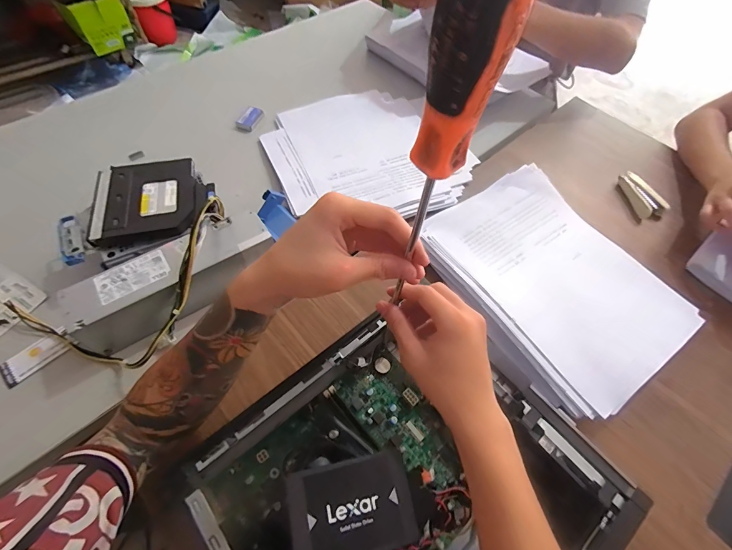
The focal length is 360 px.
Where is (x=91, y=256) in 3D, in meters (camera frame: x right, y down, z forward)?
(-0.362, -0.024, 0.471)

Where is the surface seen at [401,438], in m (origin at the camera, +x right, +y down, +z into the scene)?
(0.041, 0.185, 0.404)

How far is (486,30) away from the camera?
12.3 centimetres

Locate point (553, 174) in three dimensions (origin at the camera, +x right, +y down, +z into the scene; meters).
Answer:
(0.343, -0.183, 0.653)

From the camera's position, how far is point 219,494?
14.75 inches

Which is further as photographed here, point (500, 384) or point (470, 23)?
point (500, 384)

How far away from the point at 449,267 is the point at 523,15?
383 millimetres

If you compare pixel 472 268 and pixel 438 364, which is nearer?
pixel 438 364

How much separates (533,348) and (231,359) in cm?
35.2

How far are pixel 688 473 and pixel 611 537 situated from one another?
190mm

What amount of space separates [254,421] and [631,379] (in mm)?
418

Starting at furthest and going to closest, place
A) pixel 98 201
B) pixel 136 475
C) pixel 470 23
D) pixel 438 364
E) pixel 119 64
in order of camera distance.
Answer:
pixel 119 64
pixel 98 201
pixel 136 475
pixel 438 364
pixel 470 23

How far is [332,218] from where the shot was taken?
0.255 m

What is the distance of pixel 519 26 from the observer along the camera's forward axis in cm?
12.7

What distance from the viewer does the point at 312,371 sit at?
1.190 feet

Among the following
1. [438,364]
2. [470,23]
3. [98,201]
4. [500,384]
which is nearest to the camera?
[470,23]

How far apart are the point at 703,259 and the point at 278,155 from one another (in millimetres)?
701

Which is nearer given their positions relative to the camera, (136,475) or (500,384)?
(136,475)

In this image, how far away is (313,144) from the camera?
0.640 meters

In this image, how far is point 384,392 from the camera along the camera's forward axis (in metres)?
0.430

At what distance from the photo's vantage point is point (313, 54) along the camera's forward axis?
0.853 m

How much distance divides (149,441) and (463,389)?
0.291 metres

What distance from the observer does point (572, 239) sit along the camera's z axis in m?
0.517
